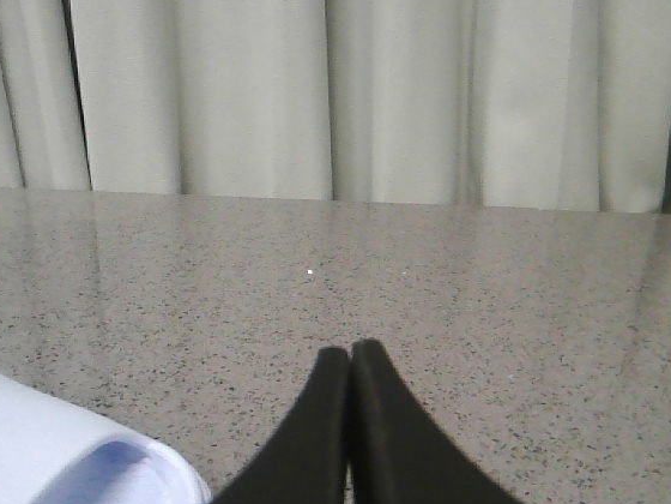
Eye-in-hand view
- From the camera's point of view, is point (402, 131) or point (466, 305) farther away? Format: JSON
- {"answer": "point (402, 131)"}
- Estimate depth: point (197, 357). Report lengths in inches. Format: JSON
- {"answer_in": 13.2}
- Estimate the distance between the camera and point (624, 22). Report lengths in inches. Format: JSON
- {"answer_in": 22.7}
- i need the depth for point (180, 418)
Report lengths in inches. Format: JSON
- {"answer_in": 11.2}
- Which is the more distant of point (122, 65) and point (157, 406)? Format: JSON
- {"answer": "point (122, 65)"}
- how far is point (402, 131) from point (624, 22) in real life
Report lengths in inches. Format: JSON
- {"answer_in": 9.7}
